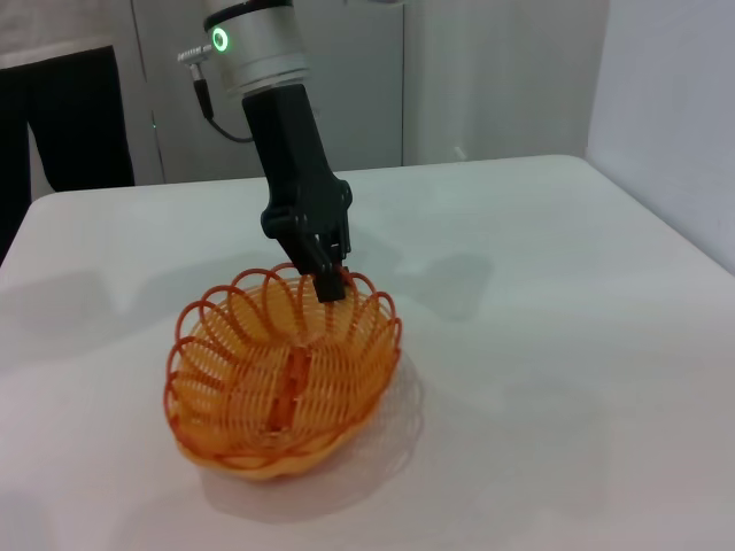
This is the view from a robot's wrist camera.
What's the z-distance of the basket near (281, 378) from the camera? (in inches) 17.3 inches
Checking: how far is point (288, 357) from my camera right now? (in inches) 18.0 inches
What distance is there between point (546, 87) and the basket near (281, 378)? (in inches) 31.2 inches
what is distance of point (546, 87) to the camera
(in inches) 42.2 inches
